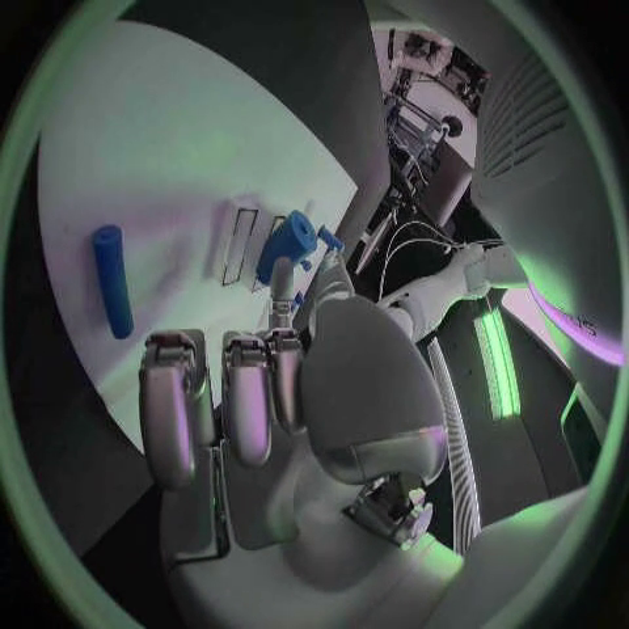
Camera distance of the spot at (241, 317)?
21.4 cm

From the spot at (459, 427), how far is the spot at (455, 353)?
98.8 cm

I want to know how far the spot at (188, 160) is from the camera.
6.6 cm

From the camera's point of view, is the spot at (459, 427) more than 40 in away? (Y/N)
Y

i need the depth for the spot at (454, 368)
201.8 cm

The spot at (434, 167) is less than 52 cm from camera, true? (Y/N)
N

